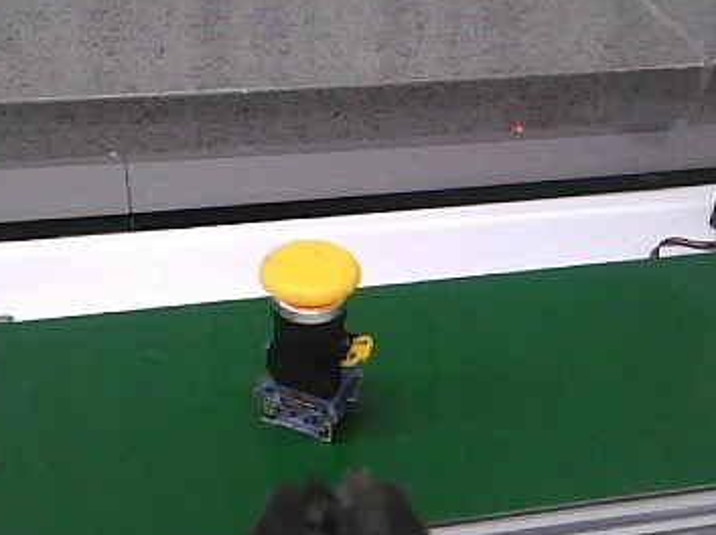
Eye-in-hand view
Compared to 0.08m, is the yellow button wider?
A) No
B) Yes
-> A
